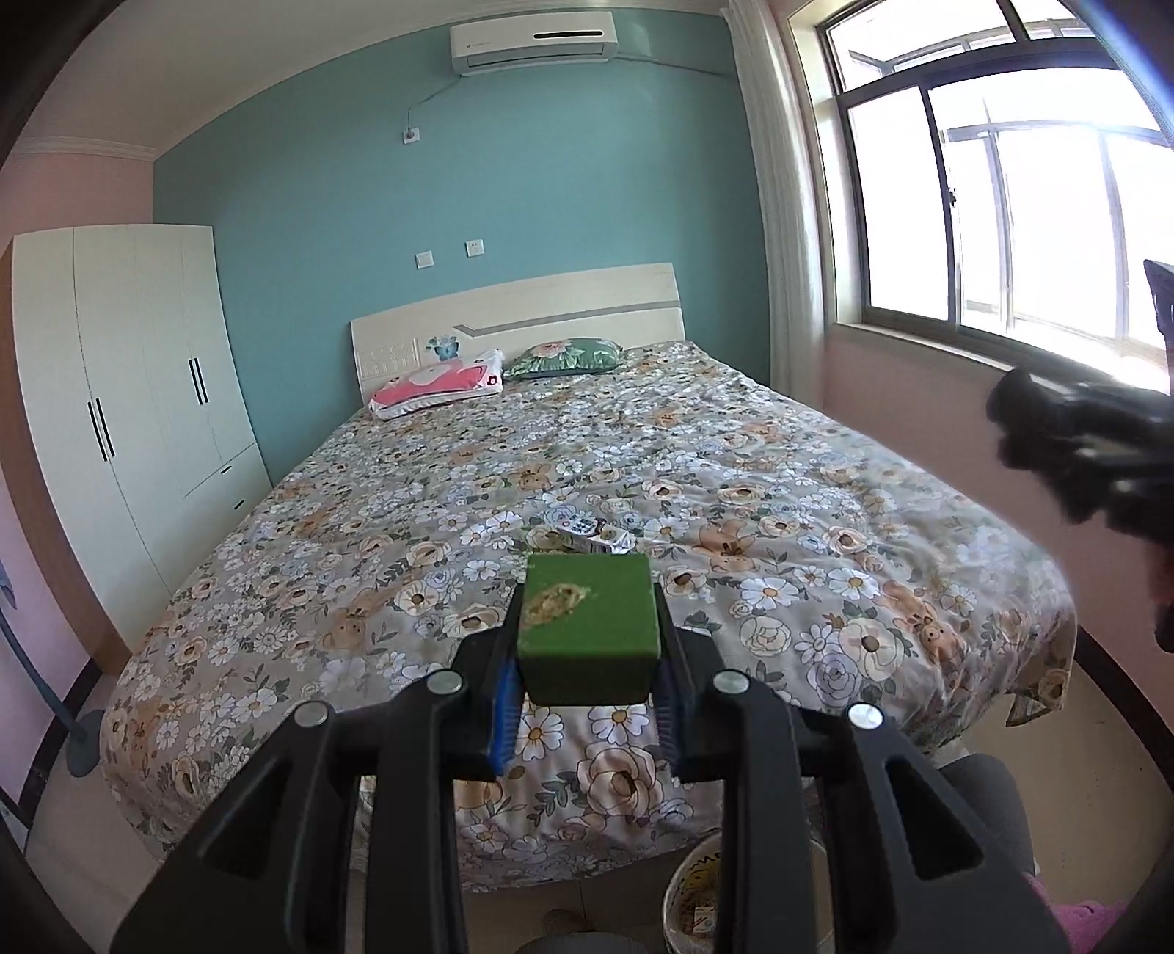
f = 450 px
width check, the green block vs 0.7 inches: is it wider
Return a boolean.

true

which of the floral bedspread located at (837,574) and the green block does the camera see from farther away

the floral bedspread

